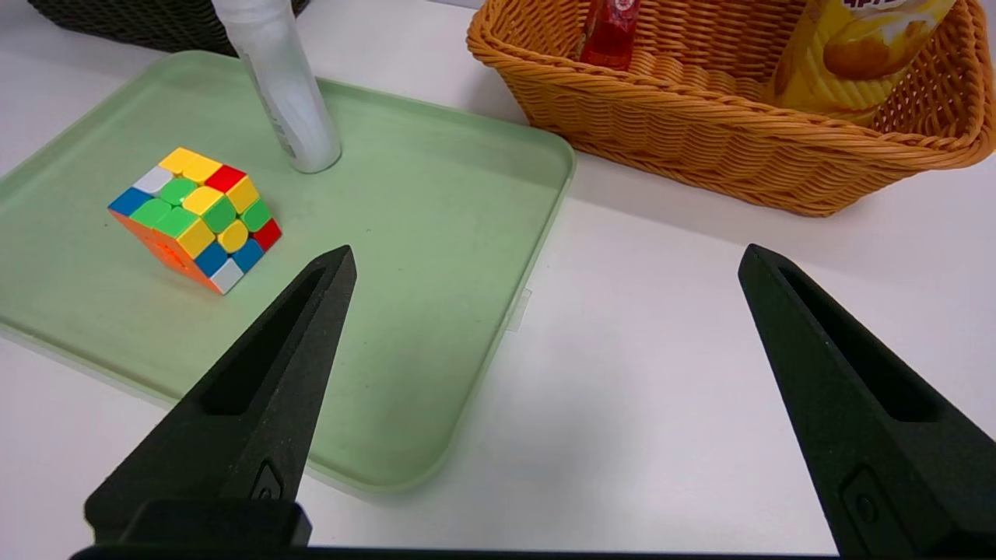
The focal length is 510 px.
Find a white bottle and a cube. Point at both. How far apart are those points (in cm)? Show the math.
White bottle: at (299, 111), depth ≈ 34.5 cm
Cube: at (191, 208), depth ≈ 27.5 cm
Gap in the image plane ≈ 8.3 cm
Depth gap = 34.5 - 27.5 = 7.0 cm
Straight-line distance = sqrt(gap in the image plane^2 + depth gap^2) = sqrt(8.3^2 + 7.0^2) = 10.9 cm
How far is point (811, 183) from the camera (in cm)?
30.5
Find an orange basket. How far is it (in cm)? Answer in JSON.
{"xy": [672, 117], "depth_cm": 29.6}
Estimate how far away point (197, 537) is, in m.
0.057
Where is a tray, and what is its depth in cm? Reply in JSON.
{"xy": [437, 195], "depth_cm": 36.2}
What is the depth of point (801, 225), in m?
0.347
